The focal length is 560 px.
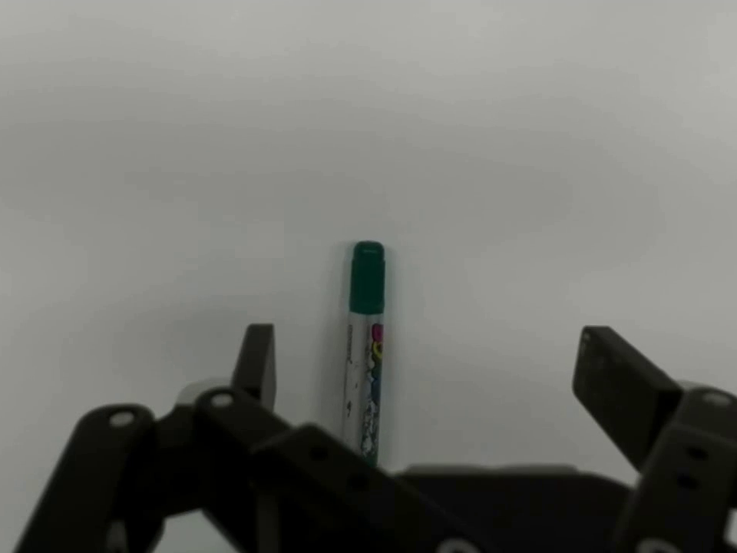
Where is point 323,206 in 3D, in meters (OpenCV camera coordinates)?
(-0.022, -0.034, 0.272)

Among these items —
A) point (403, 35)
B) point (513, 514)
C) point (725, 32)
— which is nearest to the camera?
point (513, 514)

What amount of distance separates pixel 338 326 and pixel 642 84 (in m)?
0.189

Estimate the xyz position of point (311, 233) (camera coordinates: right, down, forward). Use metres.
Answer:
(-0.028, -0.021, 0.274)

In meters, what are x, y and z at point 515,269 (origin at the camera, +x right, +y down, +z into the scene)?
(0.074, -0.003, 0.293)

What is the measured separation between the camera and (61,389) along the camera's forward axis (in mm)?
271

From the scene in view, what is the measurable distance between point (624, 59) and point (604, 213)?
0.074m

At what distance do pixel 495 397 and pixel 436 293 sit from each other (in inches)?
2.67

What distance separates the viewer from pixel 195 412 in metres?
0.110

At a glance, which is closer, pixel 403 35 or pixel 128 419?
pixel 128 419

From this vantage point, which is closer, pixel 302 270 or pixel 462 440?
pixel 302 270

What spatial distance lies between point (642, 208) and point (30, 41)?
30.1cm

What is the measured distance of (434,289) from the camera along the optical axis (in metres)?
0.289

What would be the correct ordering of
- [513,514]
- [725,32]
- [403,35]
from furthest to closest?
[725,32], [403,35], [513,514]

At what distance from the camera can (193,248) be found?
0.267m

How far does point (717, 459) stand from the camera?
0.310ft

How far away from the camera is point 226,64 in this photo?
9.97 inches

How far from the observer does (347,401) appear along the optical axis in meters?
0.279

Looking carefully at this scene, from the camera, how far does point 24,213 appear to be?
252mm

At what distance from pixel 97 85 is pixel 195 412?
0.198m

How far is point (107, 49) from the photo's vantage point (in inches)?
9.61

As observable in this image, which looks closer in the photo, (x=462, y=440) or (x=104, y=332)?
(x=104, y=332)

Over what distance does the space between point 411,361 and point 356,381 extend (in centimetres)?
3.5
